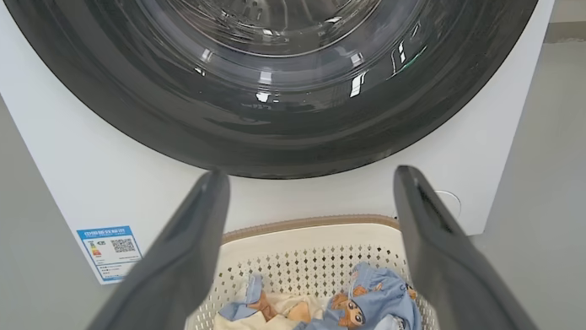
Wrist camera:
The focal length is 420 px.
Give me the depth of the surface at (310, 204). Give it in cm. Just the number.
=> 55.6
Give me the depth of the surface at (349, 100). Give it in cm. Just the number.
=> 43.3
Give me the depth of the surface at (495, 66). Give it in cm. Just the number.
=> 38.9
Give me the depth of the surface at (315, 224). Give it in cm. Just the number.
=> 54.0
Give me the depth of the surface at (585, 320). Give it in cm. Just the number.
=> 54.0
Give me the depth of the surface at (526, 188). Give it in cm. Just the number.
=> 71.9
